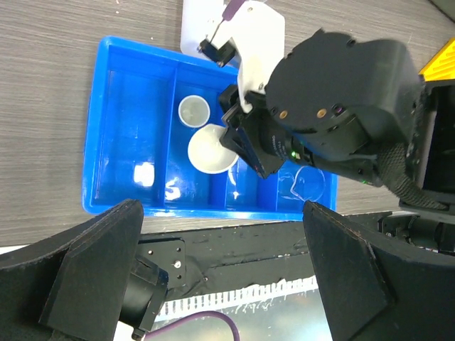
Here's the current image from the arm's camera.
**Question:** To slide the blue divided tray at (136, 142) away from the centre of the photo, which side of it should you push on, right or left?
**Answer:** Right.

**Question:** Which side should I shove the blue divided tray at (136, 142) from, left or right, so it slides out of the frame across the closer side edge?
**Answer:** Right.

